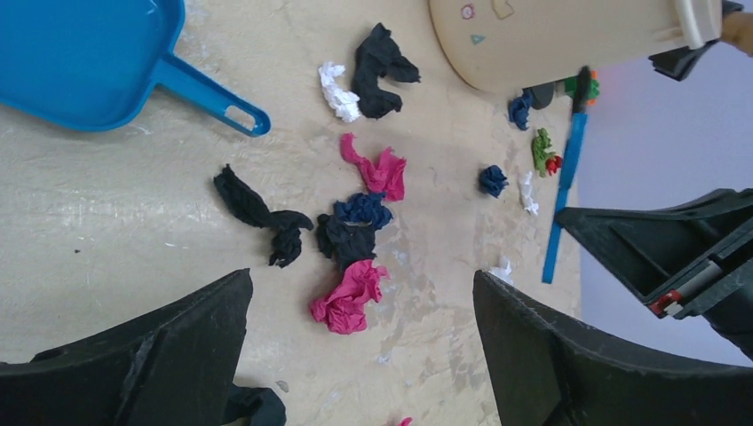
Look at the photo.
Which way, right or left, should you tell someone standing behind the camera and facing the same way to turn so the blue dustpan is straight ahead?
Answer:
left
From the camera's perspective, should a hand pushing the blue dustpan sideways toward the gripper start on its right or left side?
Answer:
left
